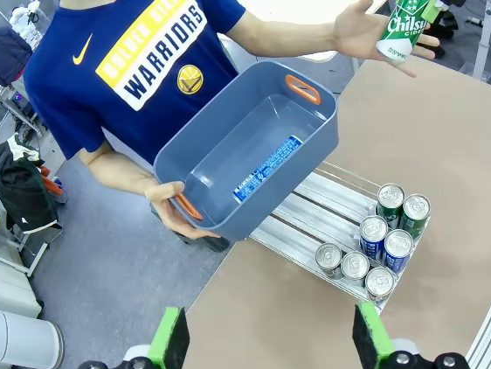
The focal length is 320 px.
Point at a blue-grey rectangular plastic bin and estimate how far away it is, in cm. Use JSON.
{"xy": [238, 156], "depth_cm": 58.7}
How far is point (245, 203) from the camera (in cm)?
45.6
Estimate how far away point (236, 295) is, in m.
0.722
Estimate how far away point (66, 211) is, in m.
2.375
